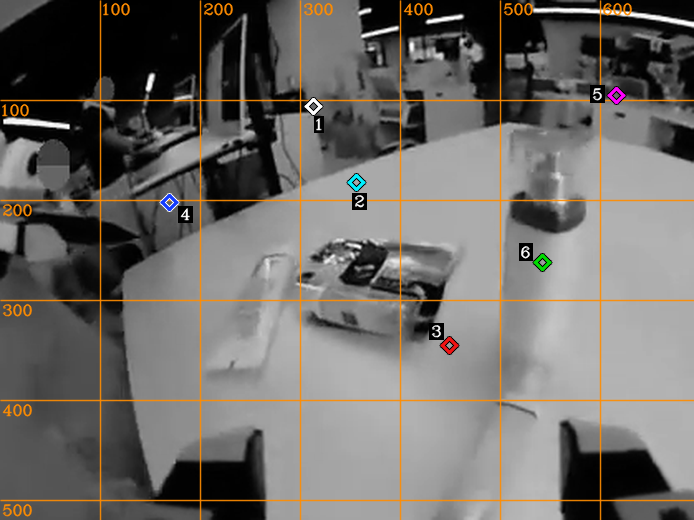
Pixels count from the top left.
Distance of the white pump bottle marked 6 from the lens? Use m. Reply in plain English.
0.16 meters.
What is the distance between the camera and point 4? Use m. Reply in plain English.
1.80 meters, roughly.
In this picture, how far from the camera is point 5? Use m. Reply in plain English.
Roughly 2.09 meters from the viewpoint.
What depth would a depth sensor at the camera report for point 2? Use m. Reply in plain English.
Around 0.65 meters.
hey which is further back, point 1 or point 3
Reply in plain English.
Point 1 is further.
